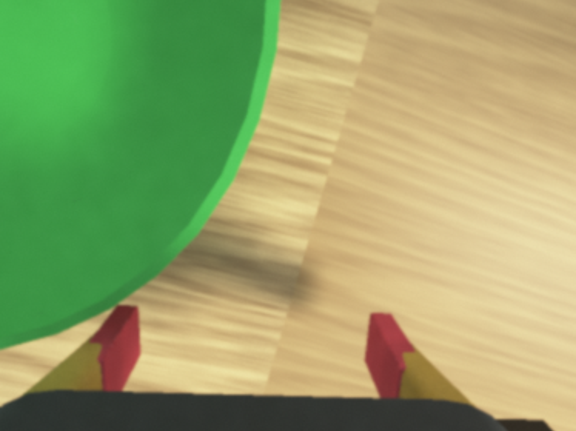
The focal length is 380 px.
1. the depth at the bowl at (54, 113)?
11.6cm.
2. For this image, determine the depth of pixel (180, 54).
10.6cm.
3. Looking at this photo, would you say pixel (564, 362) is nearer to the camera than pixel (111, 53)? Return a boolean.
False
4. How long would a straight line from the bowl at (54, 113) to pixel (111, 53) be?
2.6cm.
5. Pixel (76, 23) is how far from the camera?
11.0cm.
